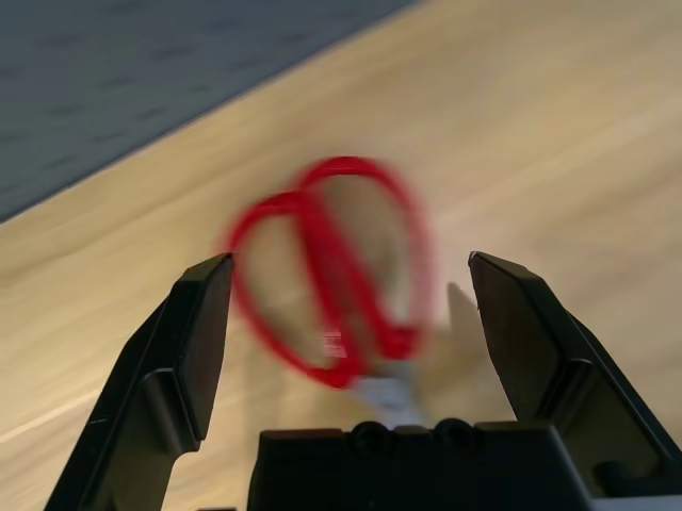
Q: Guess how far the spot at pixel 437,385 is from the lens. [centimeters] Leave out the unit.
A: 16.4
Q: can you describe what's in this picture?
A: a black gripper is reaching over a light wooden surface, with a pair of red-handled scissors between its jaws. the scissors look blurry, and there's a dark grey textured area in the top left corner.
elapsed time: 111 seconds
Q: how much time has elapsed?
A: 111 seconds have elapsed.
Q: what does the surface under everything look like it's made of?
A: light-coloured wood
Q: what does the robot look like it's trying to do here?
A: pick up the scissors
